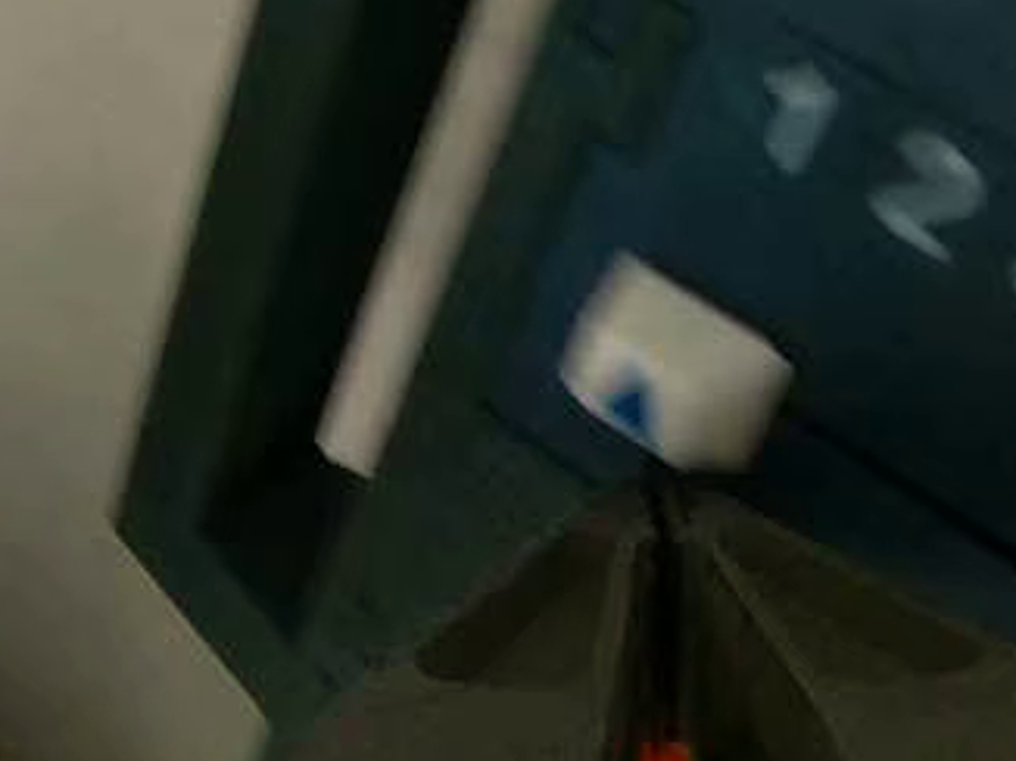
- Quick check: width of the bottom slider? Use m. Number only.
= 0.016
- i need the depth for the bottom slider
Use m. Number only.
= 0.133
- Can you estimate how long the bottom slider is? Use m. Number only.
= 0.022
